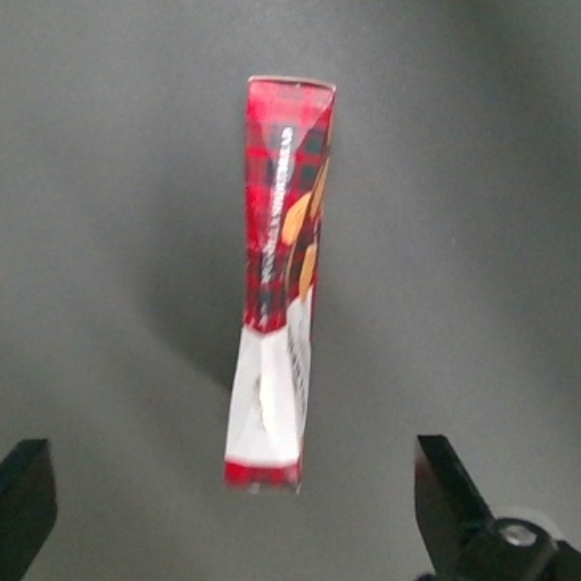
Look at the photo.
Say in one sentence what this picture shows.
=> A narrow red, white and dark plaid package stands or lies on a plain grey surface, with black gripper parts at the lower corners.
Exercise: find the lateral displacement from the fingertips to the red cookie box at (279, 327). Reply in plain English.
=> The lateral move that lines the hand up with the red cookie box at (279, 327) is 1.5 cm to the right.
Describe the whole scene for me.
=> A slim box with a red and dark plaid pattern at one end and a white section near the other sits alone on a smooth grey surface. Your black gripper fingers come into view at the bottom left and bottom right. Soft shadows fall across the surface around the box.
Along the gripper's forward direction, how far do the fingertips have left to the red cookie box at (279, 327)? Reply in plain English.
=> The approach-axis offset between the TCP and the red cookie box at (279, 327) is 14.4 cm.
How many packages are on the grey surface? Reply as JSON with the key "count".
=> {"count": 1}
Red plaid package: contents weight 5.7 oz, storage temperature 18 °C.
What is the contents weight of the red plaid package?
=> 5.7 oz
